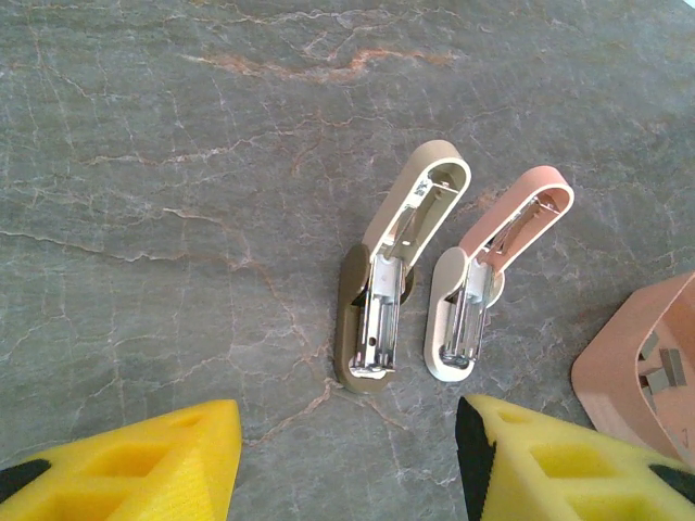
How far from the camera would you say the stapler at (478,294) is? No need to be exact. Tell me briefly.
I'd estimate 22 centimeters.
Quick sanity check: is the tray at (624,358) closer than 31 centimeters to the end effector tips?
yes
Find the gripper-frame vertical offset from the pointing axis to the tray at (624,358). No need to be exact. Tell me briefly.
The gripper should go 8 centimeters down.
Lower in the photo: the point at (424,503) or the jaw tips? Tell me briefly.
The point at (424,503) is lower in the photo.
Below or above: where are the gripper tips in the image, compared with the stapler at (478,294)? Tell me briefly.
In the image, the gripper tips are below the stapler at (478,294).
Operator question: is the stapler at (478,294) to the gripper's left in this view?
no
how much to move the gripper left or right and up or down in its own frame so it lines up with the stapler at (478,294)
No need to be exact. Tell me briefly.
Go 7 centimeters to the right and 4 centimeters down.
